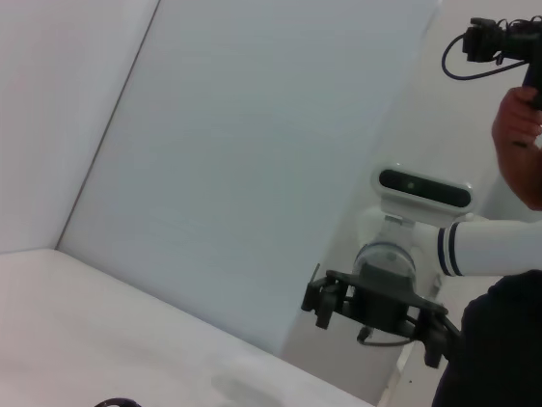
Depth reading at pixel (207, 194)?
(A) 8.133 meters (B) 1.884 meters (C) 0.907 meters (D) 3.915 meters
(C)
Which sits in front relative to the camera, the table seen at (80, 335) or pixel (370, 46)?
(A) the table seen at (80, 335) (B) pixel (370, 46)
(A)
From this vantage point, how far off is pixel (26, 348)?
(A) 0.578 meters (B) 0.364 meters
(A)
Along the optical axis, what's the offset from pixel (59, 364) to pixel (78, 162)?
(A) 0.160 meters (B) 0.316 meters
(B)
